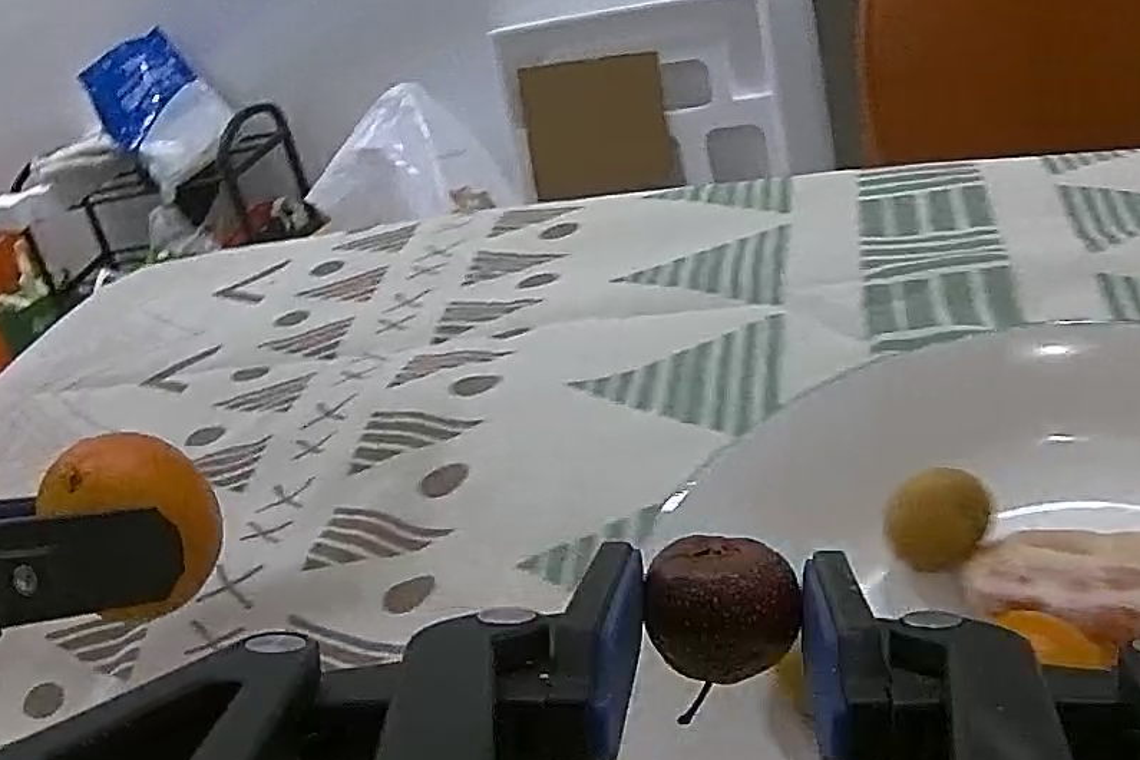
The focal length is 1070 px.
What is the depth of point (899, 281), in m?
0.398
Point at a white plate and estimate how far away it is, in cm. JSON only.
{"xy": [1084, 426], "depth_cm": 28.0}
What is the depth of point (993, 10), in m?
0.650
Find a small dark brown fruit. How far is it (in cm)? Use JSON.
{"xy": [717, 600], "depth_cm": 12.6}
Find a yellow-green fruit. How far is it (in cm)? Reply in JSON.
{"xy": [941, 509], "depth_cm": 25.8}
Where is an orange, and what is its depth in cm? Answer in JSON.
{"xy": [112, 471], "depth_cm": 19.2}
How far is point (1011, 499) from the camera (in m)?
0.277
